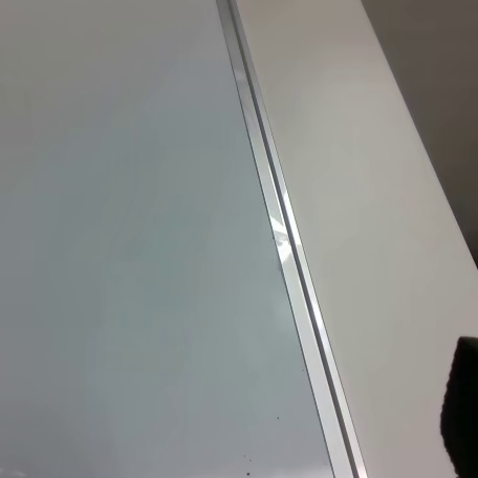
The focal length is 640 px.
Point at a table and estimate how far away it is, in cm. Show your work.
Location: (377, 202)
Opposite edges: (300, 258), (453, 215)
Apparent size = sqrt((453 - 300)^2 + (258 - 215)^2) = 159 px
Physical size ≈ 11.6 cm
Distance = focal length * physical size / apparent size = 640 * 11.6 / 159 = 46.7 cm
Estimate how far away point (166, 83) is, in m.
0.539
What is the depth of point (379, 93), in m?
0.529
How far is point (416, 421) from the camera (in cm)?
36.6
